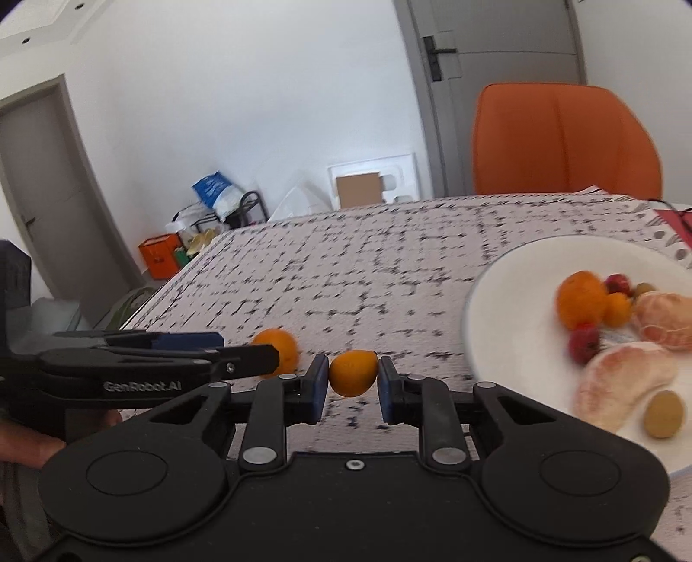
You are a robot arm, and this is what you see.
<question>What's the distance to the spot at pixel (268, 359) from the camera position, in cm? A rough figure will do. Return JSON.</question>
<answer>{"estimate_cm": 17}</answer>
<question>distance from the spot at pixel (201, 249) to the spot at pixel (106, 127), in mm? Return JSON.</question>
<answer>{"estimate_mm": 1400}</answer>
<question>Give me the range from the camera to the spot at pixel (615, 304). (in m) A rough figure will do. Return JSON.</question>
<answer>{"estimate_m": 0.17}</answer>
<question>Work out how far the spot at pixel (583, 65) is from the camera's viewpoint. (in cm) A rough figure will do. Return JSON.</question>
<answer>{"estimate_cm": 98}</answer>
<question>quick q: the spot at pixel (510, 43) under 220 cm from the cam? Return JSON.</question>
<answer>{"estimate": true}</answer>
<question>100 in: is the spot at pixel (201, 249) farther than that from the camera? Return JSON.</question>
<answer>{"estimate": false}</answer>
